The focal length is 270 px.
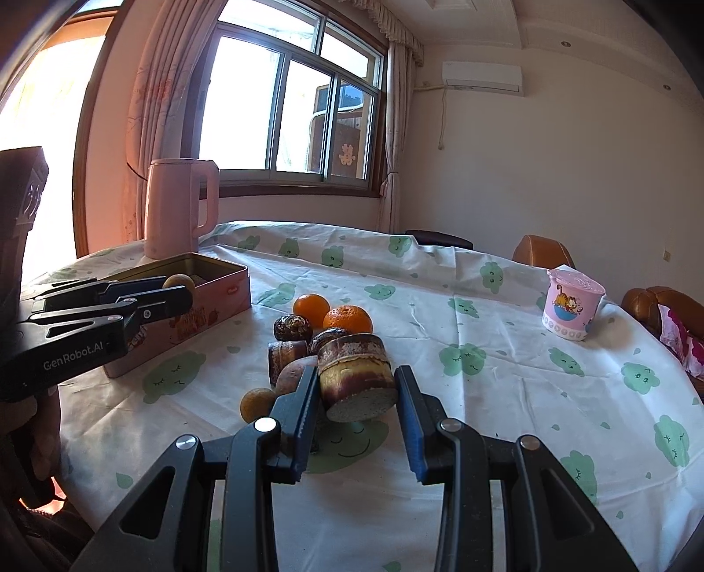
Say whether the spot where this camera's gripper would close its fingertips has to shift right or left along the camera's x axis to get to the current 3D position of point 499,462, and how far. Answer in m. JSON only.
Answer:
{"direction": "right", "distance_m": 0.040}

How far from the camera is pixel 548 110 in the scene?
1.457 meters

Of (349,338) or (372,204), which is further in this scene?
(372,204)

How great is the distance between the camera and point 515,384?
21.1 cm

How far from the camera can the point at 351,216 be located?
2.138m

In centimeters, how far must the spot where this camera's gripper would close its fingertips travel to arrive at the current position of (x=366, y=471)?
6.0

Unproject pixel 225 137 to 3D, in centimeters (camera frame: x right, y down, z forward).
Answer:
(-70.7, -91.0, 115.2)

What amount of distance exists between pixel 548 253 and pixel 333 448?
1.428m

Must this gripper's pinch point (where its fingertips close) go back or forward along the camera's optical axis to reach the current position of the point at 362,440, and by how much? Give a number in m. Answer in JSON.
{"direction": "forward", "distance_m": 0.027}

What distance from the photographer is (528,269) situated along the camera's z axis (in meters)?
0.422

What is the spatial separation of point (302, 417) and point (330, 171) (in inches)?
81.06

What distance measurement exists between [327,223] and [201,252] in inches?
59.13

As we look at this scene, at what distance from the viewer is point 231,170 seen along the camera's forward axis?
4.055 feet

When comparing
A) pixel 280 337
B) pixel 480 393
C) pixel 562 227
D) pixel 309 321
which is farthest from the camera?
pixel 562 227

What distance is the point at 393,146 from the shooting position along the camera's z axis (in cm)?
207.5

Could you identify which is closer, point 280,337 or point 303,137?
point 280,337

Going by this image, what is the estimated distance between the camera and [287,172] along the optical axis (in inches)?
61.31

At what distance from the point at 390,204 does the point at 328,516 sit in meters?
2.455

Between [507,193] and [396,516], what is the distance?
2538mm

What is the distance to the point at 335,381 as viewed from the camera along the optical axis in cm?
10.1

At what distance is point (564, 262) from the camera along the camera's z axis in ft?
3.393

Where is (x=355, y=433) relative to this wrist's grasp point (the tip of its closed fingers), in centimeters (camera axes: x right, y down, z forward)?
(-0.1, 4.8, 3.2)

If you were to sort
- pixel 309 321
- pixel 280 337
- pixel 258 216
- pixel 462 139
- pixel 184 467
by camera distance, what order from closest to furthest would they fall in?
pixel 184 467, pixel 280 337, pixel 309 321, pixel 258 216, pixel 462 139

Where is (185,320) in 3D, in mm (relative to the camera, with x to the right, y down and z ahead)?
(-165, 17, 225)

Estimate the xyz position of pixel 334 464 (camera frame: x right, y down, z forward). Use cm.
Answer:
(-1.2, 9.3, 13.6)

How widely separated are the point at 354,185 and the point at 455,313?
2078mm
